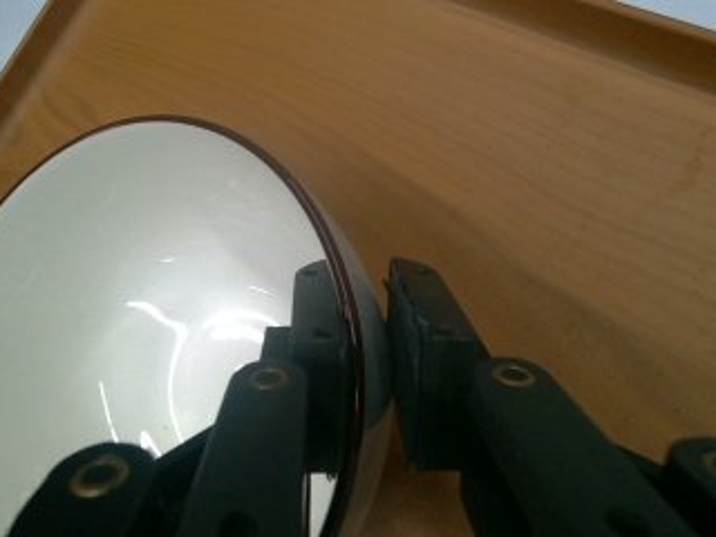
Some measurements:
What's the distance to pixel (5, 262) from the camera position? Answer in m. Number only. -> 0.104
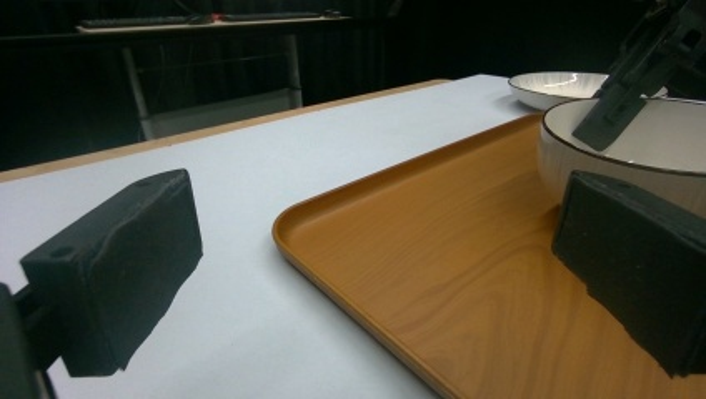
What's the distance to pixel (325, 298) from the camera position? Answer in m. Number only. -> 0.184
